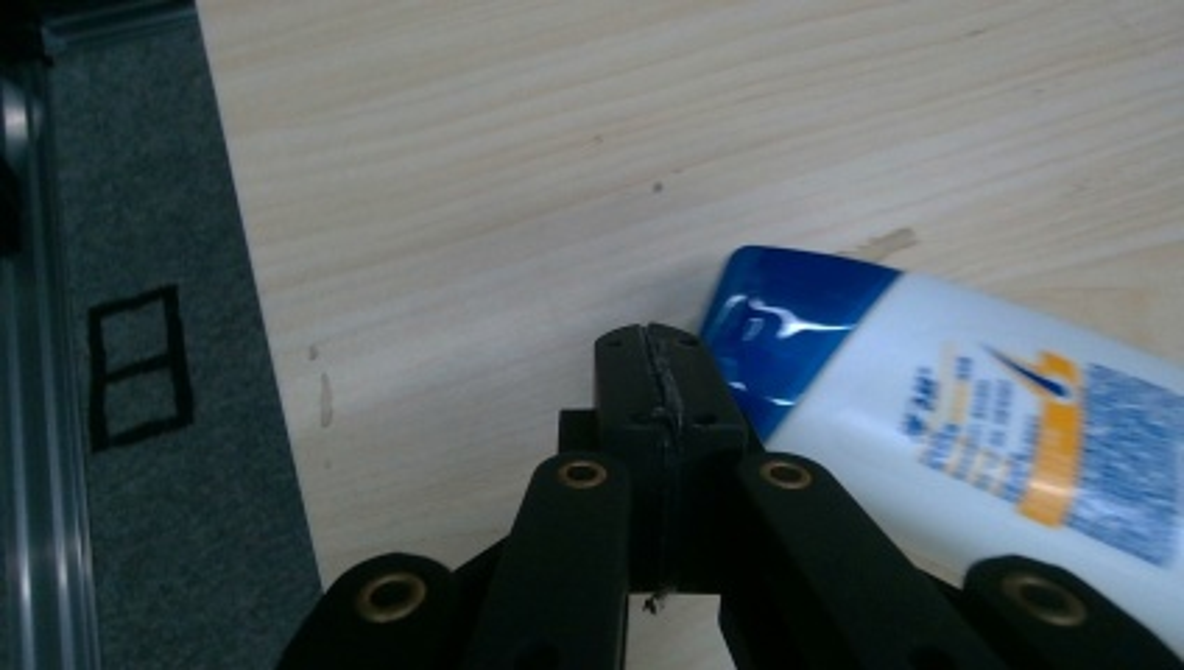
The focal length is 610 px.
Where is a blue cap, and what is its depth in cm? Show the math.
Location: (794, 297)
Endpoints: (724, 271), (831, 356)
Span in the image = √((831 - 724)² + (356 - 271)²) = 137 px
Real span ≈ 3.0 cm
Depth = focal length × real span / span in the image = 610 × 3.0 / 137 = 13.4 cm
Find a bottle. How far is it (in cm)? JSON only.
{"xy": [989, 420], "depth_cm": 11.4}
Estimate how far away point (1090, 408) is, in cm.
11.4
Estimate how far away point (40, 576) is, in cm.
71.4
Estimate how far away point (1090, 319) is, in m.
0.159
